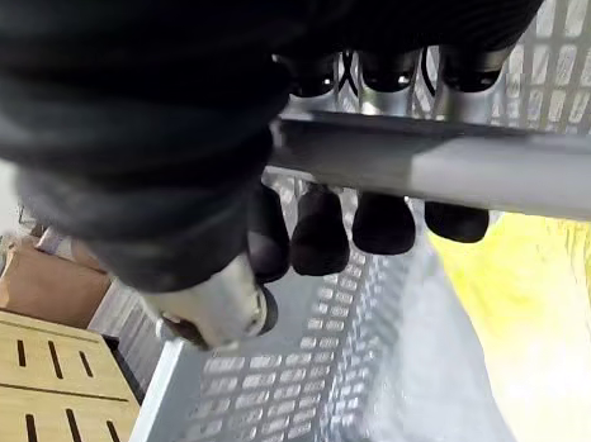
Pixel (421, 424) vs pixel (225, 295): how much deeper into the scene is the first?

My estimate is 9.5in.

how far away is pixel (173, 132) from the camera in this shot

Roughly 2.0in.

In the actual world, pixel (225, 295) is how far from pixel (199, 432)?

It's about 7.8in.

